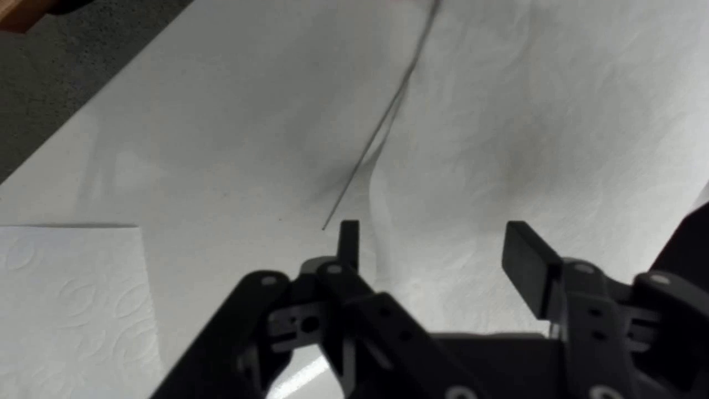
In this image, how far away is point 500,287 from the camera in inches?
8.40

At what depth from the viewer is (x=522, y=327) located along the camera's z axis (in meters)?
0.220

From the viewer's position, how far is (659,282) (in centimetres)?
11.3

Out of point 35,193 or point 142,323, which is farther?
point 142,323

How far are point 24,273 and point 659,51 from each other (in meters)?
0.319

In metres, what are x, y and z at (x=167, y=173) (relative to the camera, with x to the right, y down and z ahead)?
(-0.090, -0.013, 0.192)

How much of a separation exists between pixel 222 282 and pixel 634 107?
0.708 feet

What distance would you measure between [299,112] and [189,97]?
0.161ft

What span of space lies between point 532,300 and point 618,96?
11.1cm

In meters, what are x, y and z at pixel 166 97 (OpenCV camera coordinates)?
(-0.085, -0.046, 0.182)

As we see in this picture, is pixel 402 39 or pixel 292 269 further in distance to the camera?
pixel 292 269

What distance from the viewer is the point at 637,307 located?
113mm

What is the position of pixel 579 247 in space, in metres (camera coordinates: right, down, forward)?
(0.113, 0.024, 0.207)

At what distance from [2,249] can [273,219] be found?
0.441ft

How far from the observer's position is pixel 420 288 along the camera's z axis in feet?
0.698

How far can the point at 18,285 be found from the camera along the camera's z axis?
20.6cm

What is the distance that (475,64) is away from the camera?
7.10 inches

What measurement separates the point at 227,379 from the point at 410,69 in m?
0.146

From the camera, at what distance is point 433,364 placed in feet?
0.249

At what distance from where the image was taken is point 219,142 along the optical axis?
18.8cm
